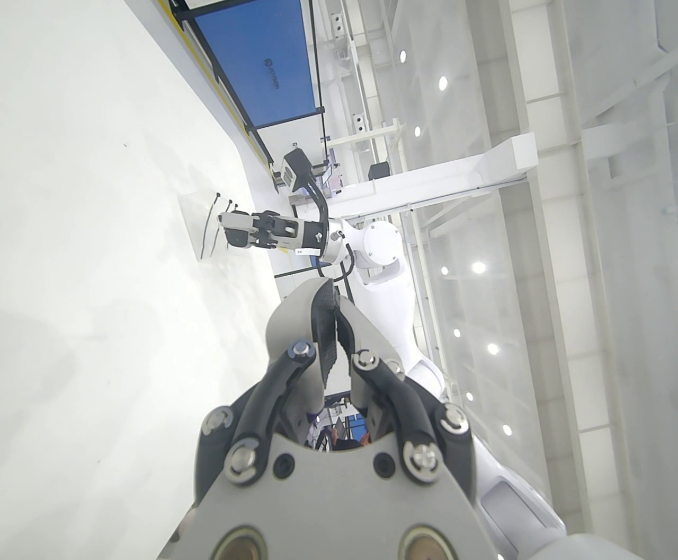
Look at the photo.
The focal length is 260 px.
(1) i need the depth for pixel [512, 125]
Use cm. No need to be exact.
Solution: Around 275 centimetres.
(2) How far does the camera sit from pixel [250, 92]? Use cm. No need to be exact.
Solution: Around 230 centimetres.
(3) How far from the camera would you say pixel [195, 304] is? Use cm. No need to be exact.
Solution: Around 30 centimetres.
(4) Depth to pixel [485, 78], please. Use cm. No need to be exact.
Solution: Around 287 centimetres.
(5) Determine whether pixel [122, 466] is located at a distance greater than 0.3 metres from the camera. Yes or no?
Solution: No.
